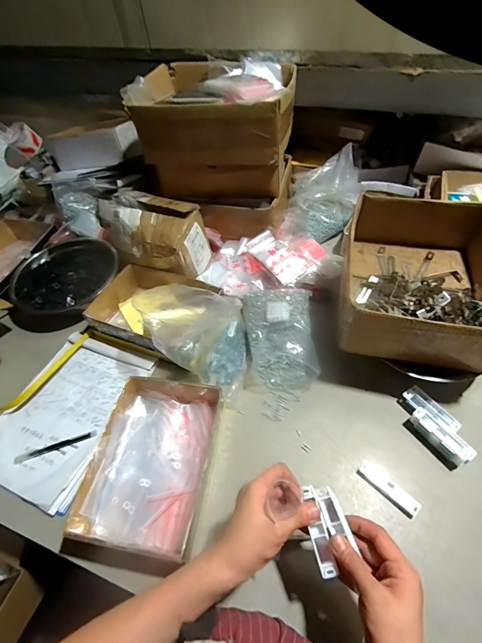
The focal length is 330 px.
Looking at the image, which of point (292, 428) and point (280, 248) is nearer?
point (292, 428)

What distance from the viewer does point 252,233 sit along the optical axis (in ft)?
2.832

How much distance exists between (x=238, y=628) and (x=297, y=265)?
63.3 centimetres

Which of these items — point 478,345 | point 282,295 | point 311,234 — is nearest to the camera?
point 478,345

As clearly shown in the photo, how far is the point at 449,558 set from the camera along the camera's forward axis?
0.466 meters

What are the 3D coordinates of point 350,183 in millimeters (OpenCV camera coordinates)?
(276, -348, 830)

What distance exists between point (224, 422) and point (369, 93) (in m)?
0.774

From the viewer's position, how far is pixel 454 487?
0.509 metres

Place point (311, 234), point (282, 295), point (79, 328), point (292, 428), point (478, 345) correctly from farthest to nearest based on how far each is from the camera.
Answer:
point (311, 234), point (79, 328), point (282, 295), point (292, 428), point (478, 345)

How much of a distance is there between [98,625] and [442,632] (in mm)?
428

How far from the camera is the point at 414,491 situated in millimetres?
511

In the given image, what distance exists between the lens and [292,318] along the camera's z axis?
25.57 inches

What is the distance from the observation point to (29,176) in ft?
3.142

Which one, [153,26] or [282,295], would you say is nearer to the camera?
[282,295]

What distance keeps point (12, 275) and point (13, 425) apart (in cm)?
35.7

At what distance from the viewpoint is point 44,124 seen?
3.654ft

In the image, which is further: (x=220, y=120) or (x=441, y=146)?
(x=441, y=146)

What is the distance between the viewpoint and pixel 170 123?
650 millimetres

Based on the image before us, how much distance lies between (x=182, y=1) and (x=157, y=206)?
47.4 centimetres

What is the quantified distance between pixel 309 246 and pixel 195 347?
39.6cm

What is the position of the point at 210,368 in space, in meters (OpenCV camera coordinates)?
(-0.060, 0.094, 0.656)

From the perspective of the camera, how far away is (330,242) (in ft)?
2.845

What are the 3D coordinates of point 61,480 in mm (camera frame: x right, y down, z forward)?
(-295, 261, 543)
